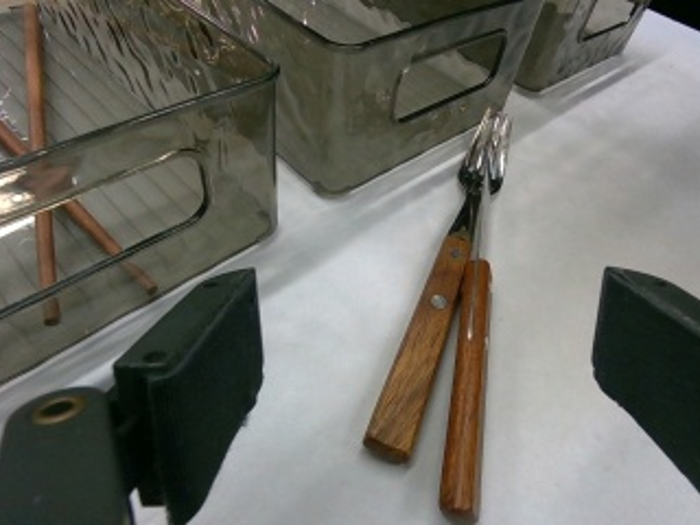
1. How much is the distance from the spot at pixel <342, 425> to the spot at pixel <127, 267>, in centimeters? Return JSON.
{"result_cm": 8.9}
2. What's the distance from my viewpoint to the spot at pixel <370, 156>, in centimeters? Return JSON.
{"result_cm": 22.8}
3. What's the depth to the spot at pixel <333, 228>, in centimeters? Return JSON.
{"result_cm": 22.1}
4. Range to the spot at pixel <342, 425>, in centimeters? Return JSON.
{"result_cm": 16.2}
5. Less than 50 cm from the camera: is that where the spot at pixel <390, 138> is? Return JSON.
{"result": true}
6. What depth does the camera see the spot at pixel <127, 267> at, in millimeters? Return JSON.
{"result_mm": 165}
